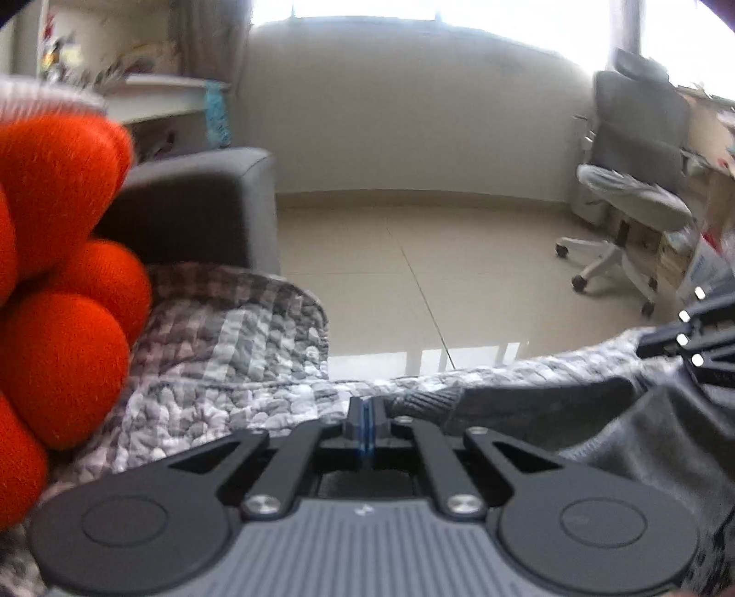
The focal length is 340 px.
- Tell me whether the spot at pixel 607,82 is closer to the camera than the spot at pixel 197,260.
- No.
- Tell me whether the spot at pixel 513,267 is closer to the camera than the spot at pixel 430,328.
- No.
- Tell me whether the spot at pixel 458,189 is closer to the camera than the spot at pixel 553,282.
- No.
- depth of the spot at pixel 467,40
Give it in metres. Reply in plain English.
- 1.35 m or so.
